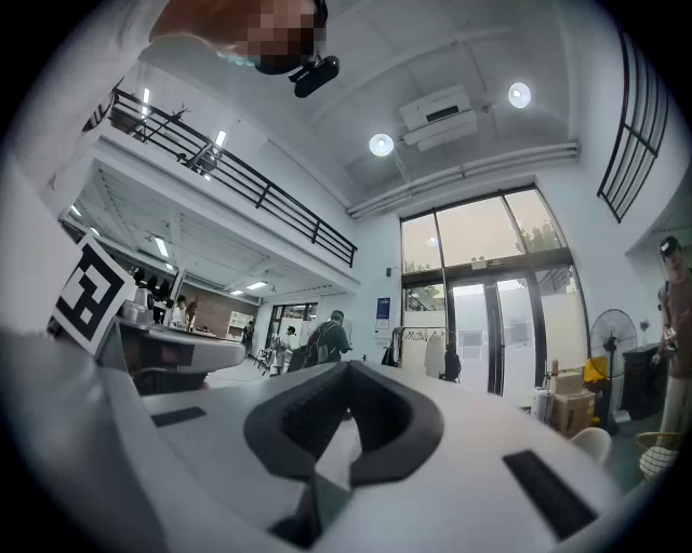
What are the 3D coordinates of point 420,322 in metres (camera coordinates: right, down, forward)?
(1.430, 0.831, 3.078)

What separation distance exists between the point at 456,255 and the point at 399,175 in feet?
9.49

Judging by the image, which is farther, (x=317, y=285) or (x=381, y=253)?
(x=317, y=285)

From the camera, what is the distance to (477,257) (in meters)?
2.74

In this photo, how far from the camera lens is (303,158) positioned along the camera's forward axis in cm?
335.1

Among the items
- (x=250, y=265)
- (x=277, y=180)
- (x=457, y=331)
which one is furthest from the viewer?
(x=250, y=265)

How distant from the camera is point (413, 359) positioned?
2.86m

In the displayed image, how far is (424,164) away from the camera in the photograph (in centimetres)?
362.5

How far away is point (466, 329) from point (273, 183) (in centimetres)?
449.5

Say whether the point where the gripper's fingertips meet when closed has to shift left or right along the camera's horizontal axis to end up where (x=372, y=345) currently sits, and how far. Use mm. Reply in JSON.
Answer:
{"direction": "right", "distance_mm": 491}

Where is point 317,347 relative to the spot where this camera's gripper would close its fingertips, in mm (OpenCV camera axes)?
(-401, 805, 1902)

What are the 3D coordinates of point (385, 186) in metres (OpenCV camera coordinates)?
(1.120, -2.910, 4.522)

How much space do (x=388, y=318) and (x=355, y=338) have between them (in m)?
0.90

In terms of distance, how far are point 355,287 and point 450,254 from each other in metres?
2.28

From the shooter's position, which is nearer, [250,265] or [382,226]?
[250,265]

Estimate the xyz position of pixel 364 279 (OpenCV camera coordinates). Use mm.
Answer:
(392, -46, 3958)

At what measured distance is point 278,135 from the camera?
2852 millimetres

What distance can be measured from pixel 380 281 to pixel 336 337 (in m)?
1.96

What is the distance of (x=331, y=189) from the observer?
4.11 meters

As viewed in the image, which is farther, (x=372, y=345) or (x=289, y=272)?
(x=289, y=272)

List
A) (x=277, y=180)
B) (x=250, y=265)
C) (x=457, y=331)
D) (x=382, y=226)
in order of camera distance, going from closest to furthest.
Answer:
(x=457, y=331) < (x=277, y=180) < (x=250, y=265) < (x=382, y=226)

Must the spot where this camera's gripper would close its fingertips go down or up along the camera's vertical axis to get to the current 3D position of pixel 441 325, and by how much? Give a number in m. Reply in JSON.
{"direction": "down", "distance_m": 0.790}

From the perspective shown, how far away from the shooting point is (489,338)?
2191mm

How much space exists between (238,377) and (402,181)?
6820mm

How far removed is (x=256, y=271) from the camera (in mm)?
3508

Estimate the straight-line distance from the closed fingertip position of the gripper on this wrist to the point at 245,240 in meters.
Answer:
2.74

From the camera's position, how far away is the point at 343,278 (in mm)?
3635
